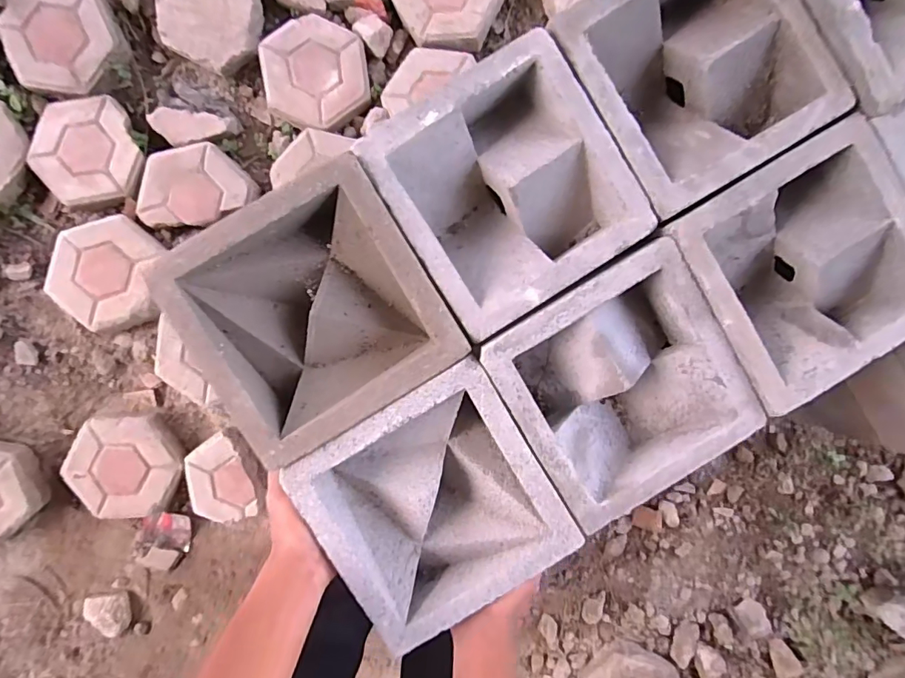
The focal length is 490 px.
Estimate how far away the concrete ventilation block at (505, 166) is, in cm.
45.1
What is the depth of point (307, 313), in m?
0.402
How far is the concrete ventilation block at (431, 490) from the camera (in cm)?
46.1
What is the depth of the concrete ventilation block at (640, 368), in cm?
46.4
